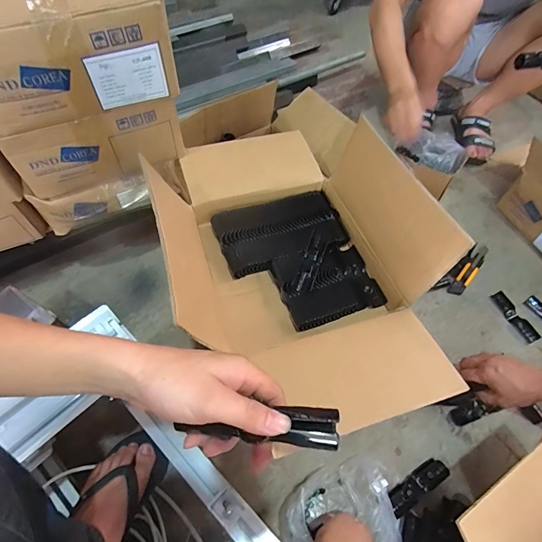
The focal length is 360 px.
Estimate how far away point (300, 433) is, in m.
0.27
